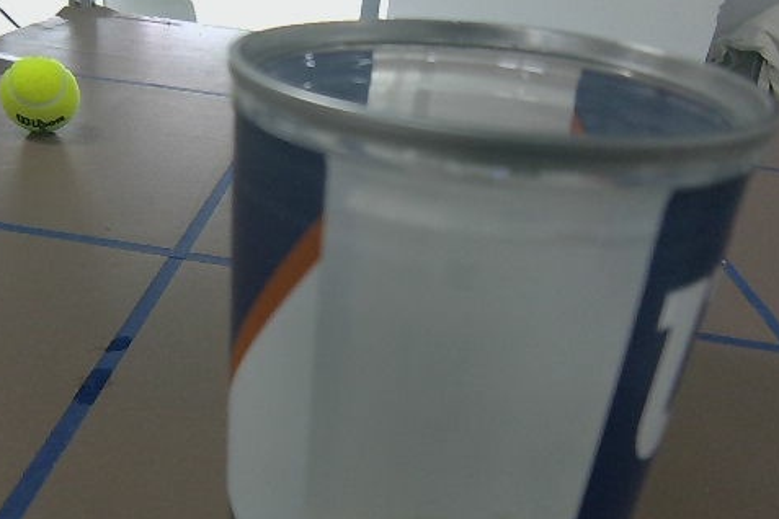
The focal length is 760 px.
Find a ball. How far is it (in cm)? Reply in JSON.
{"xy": [38, 88], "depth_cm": 66.0}
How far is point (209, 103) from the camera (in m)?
0.828
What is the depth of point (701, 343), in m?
0.476
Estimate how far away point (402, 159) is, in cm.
11.1
